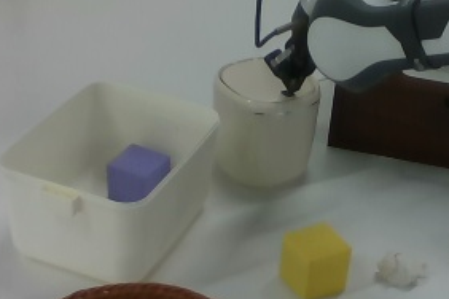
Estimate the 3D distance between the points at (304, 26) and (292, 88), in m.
0.151
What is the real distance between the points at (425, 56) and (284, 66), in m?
0.330
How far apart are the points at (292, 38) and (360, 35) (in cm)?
25.0
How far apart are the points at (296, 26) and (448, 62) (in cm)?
31.1
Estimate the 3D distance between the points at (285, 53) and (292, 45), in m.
0.012
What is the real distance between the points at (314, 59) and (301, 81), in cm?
28.4
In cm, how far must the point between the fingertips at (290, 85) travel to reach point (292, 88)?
1.4
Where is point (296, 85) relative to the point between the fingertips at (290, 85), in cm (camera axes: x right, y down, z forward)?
0.8, 0.2, -2.2
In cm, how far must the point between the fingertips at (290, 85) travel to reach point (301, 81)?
2.6
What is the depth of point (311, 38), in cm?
94.0
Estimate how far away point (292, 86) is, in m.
1.242
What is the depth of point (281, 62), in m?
1.155
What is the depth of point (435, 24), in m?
0.833
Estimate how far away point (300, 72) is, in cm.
119.4
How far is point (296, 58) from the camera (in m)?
1.152
